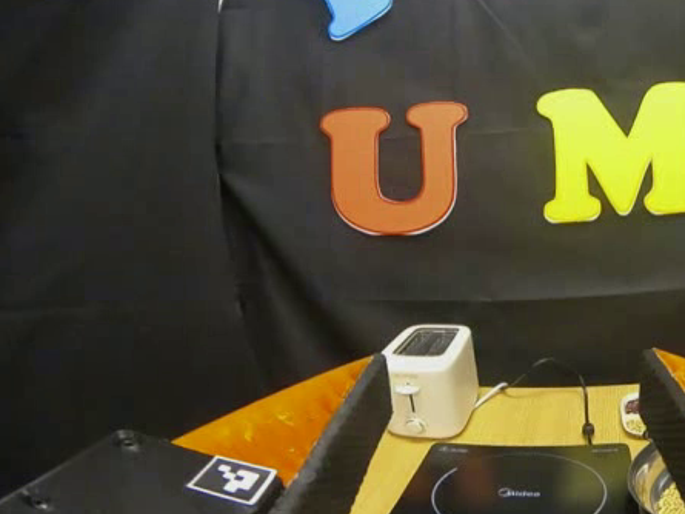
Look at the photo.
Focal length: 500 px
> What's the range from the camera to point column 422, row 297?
It's about 98.4 cm away.
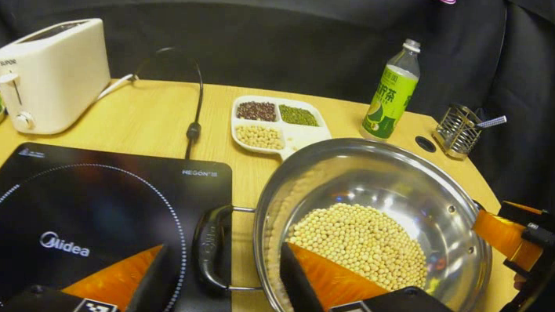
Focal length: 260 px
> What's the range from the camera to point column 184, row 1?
It's about 41.6 cm away.
